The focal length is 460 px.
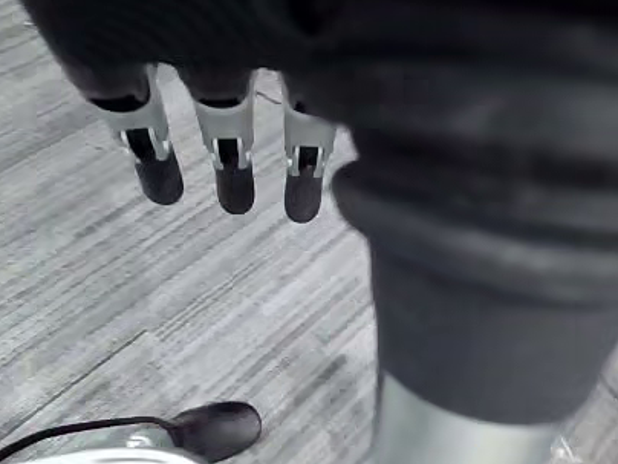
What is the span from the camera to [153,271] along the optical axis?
1.874 ft

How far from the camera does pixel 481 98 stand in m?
0.05

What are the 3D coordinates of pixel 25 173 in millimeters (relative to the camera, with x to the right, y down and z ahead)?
(-347, -69, 567)

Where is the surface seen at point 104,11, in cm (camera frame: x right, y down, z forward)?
(-2.7, -2.8, 6.4)

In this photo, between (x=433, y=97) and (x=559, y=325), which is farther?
(x=559, y=325)

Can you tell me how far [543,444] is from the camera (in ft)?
0.31

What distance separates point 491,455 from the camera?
3.75 inches

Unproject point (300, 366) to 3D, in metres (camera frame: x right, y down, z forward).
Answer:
(-0.012, 0.176, 0.583)

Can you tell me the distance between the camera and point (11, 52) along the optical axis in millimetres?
611

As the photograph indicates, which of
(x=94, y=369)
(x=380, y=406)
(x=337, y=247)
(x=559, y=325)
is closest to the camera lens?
(x=559, y=325)

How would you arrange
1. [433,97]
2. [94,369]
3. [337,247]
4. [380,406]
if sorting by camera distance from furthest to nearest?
[337,247] → [94,369] → [380,406] → [433,97]

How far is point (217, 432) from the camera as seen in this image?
0.51 meters

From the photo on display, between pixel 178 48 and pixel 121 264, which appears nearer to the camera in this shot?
pixel 178 48

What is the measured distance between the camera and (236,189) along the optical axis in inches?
7.71

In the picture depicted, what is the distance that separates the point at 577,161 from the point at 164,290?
0.55 meters

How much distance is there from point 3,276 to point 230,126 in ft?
1.62

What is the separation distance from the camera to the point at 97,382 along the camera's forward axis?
0.51 m

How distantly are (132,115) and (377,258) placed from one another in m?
0.09

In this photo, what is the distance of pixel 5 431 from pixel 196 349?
217mm

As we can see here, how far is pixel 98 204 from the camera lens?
1.908 ft

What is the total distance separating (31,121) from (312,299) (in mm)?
422

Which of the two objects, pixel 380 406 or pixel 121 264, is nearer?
pixel 380 406

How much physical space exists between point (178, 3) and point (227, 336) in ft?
1.78
